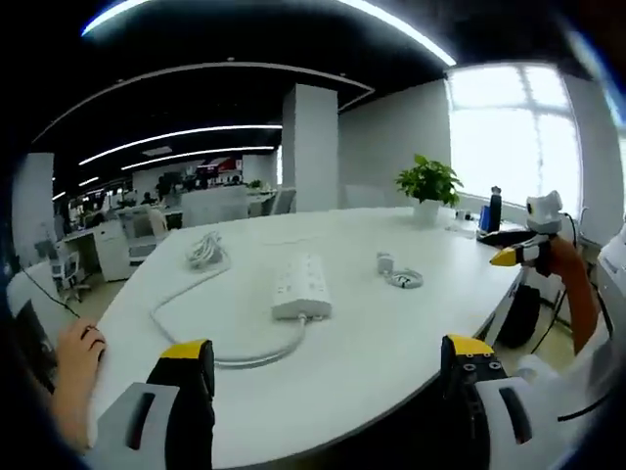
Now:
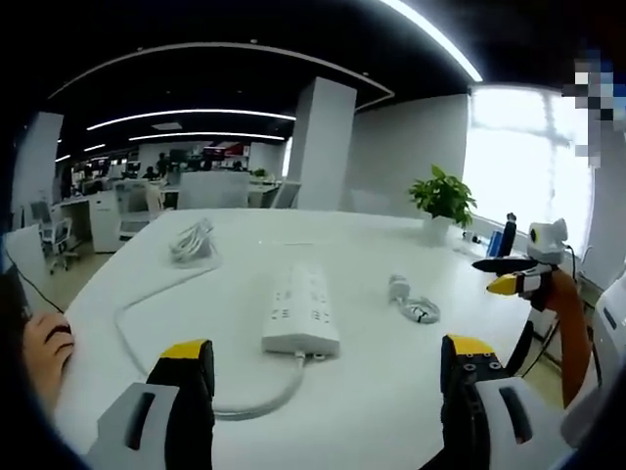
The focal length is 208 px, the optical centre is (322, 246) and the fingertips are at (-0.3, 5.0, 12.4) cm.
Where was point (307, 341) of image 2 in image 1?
[306, 305]
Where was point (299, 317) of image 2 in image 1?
[298, 289]
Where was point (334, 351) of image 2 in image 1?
[328, 311]
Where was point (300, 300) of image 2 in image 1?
[299, 277]
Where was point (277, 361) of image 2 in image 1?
[284, 324]
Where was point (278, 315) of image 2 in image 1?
[282, 290]
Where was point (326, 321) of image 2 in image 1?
[320, 289]
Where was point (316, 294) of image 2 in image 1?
[312, 272]
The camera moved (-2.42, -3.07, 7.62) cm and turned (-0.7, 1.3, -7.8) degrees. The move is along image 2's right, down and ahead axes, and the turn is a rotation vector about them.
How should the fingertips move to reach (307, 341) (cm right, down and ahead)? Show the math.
In image 1: (306, 305)
Lens distortion: too large to triangulate
Depth ~ 21.8 cm
Right of the camera ~ -1.7 cm
Down from the camera ~ 10.8 cm
Offset = (right, down, depth) - fingertips = (-1.7, 10.8, 21.8) - (-0.3, 5.0, 12.4) = (-1.4, 5.8, 9.4) cm
Is that point where the fingertips would close? no
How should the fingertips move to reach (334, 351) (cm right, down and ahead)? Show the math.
In image 1: (328, 311)
Lens distortion: too large to triangulate
Depth ~ 22.5 cm
Right of the camera ~ 1.4 cm
Down from the camera ~ 12.5 cm
Offset = (right, down, depth) - fingertips = (1.4, 12.5, 22.5) - (-0.3, 5.0, 12.4) = (1.7, 7.5, 10.1) cm
Is that point where the fingertips would close? no
